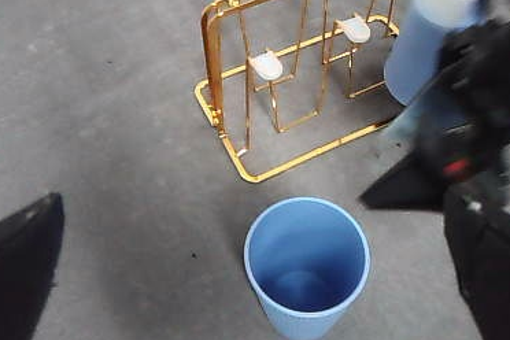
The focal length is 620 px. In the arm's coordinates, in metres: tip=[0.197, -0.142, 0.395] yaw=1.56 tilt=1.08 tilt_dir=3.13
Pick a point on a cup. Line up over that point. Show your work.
Cup: at (309, 265)
Spot straight below the gripper: below the picture
Gap right in the picture ≈ 0.039 m
Gap up in the picture ≈ 0.152 m
Picture right, in the arm's axes = (cos(yaw), sin(yaw)) = (cos(1.56), sin(1.56)) = (0.011, 1.000)
Picture up, in the arm's axes = (-sin(yaw), cos(yaw)) = (-1.000, 0.011)
Move = gap right × picture right + gap up × picture up = 0.039 × (0.011, 1.000) + 0.152 × (-1.000, 0.011) = (-0.152, 0.041) m
New position = tip + move = (0.197, -0.142) + (-0.152, 0.041) = (0.045, -0.101) m
Distance to move = √((-0.152)² + 0.041²) = 0.157 m
Lined up before moving (within 0.02 m)? 0.157 ≥ 0.02, so no
